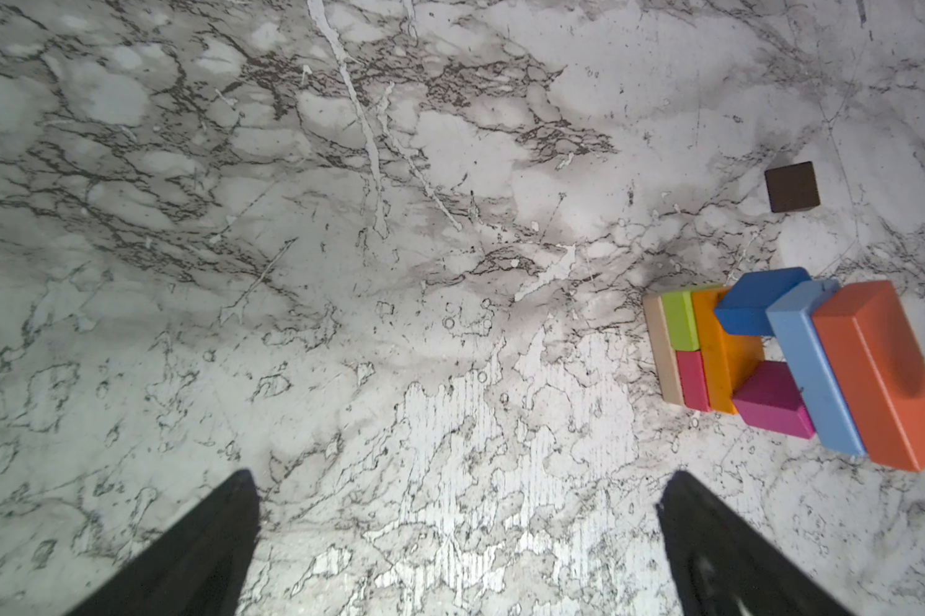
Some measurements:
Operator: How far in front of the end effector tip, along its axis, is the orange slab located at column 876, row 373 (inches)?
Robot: 2.1 in
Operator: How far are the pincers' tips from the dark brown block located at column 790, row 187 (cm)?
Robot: 32.0 cm
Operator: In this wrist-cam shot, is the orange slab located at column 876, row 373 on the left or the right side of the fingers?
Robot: Right
